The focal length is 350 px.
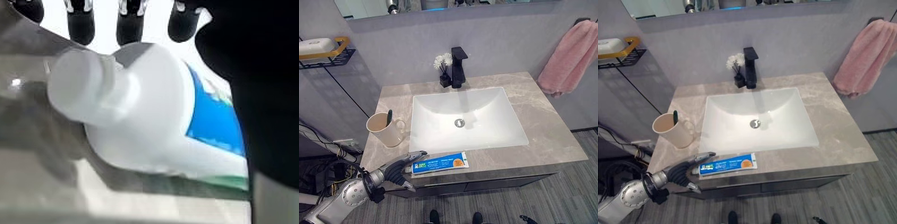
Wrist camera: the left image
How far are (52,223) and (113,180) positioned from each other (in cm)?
3.7

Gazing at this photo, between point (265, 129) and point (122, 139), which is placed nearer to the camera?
point (265, 129)

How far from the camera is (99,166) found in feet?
0.546

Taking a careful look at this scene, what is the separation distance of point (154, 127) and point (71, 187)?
1.72 inches

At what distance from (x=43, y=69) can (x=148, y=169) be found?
2.75 inches

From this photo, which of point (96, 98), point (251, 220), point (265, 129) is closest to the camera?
point (265, 129)

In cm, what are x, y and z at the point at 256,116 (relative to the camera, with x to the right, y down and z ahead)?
(2.0, 0.1, 7.1)

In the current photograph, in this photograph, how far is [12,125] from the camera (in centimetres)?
14.3

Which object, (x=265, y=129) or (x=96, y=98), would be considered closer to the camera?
(x=265, y=129)

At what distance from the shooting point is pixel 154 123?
15.4 centimetres

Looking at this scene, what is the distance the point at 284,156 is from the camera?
7.1 centimetres

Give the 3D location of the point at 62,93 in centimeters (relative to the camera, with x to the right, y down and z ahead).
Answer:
(-3.2, -0.7, 12.7)

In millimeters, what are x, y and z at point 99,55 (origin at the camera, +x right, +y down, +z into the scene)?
(-20, -22, 139)

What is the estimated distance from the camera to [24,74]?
15.5 cm

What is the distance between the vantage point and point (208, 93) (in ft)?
0.563

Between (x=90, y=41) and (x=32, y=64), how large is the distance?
0.141 feet

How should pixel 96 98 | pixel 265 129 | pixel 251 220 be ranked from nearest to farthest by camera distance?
1. pixel 265 129
2. pixel 251 220
3. pixel 96 98

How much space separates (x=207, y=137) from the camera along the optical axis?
6.40 inches

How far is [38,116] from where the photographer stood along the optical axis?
0.153 metres

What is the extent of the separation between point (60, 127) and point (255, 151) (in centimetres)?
10.2

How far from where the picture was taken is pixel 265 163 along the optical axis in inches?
3.01

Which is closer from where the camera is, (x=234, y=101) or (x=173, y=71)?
(x=234, y=101)

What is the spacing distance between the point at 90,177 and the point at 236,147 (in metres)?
0.077
